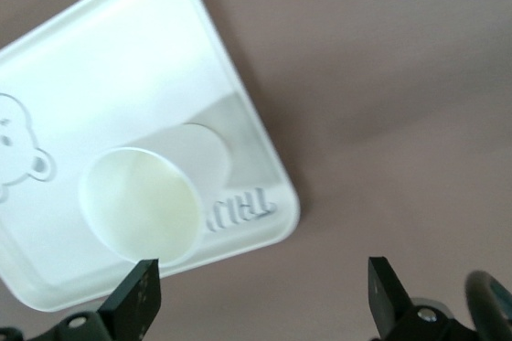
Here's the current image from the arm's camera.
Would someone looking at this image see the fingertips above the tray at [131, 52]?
no
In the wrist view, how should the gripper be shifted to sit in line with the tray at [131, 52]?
left by 10.2 cm, up by 10.8 cm
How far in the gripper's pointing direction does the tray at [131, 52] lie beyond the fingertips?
10.6 cm
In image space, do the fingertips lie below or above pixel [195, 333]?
above
